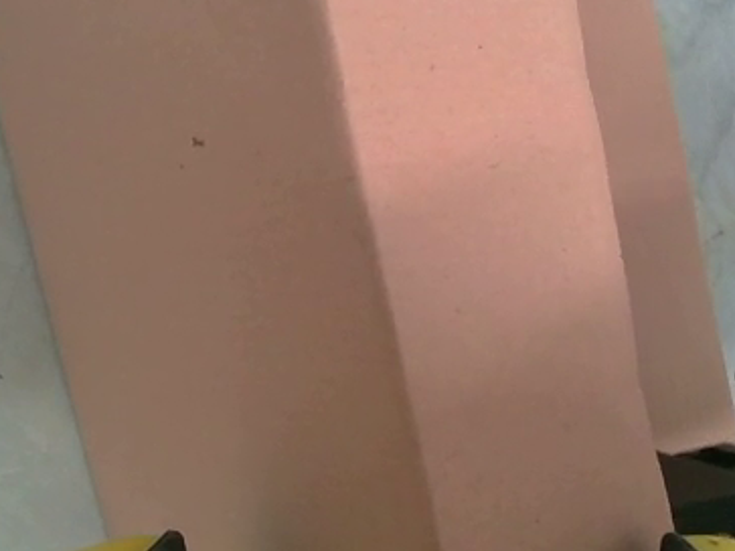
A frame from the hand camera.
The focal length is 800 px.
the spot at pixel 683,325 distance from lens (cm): 25.4
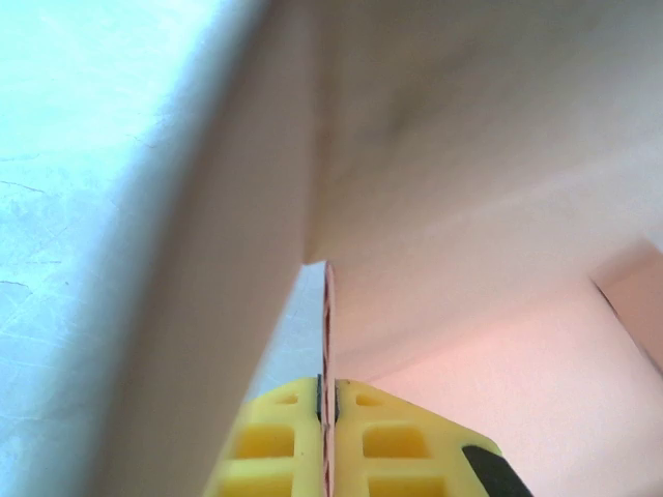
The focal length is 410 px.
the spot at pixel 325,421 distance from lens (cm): 7.1
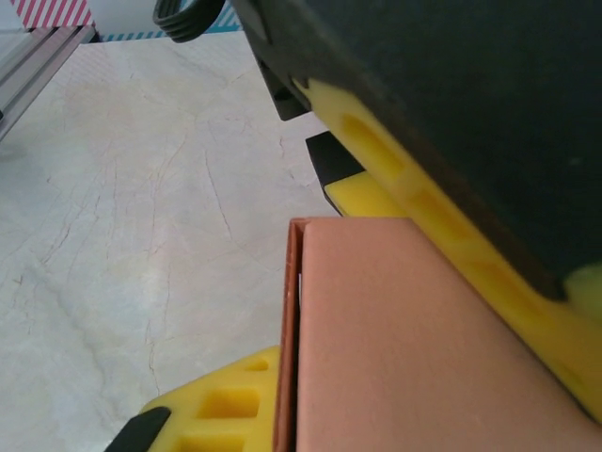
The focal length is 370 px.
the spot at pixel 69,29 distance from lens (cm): 44.9
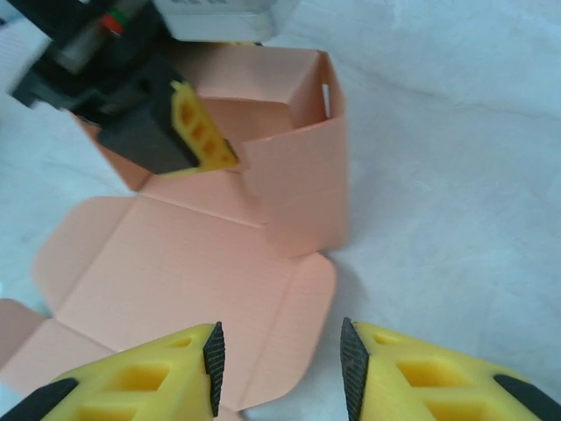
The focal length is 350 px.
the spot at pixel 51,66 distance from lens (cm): 12.7
